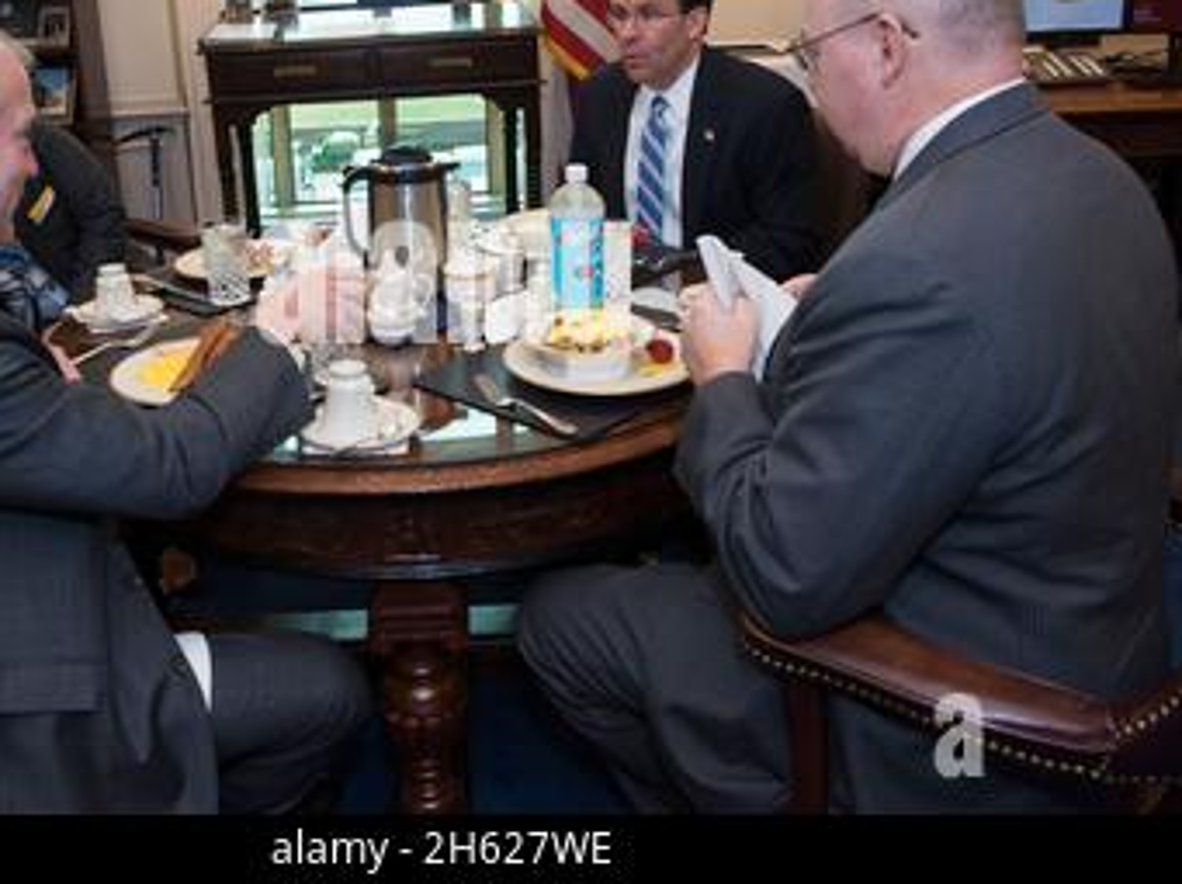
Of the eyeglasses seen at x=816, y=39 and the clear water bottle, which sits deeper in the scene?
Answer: clear water bottle
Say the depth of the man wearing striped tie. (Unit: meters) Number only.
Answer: 3.03
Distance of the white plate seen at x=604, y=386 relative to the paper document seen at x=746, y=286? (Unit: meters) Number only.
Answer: 0.21
